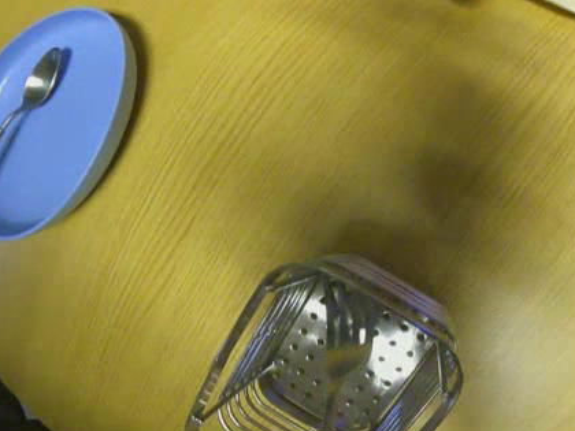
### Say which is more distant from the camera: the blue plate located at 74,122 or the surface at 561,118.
The farther one is the blue plate located at 74,122.

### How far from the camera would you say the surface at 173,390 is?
That's 268 mm.

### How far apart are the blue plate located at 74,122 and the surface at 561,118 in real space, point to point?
Roughly 319 mm in a straight line.

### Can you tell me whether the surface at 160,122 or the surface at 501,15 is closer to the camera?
The surface at 501,15 is nearer the lens.

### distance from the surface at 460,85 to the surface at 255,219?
146 mm or so.

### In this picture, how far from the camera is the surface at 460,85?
I'd estimate 231 mm.

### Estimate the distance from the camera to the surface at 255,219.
About 259 mm.

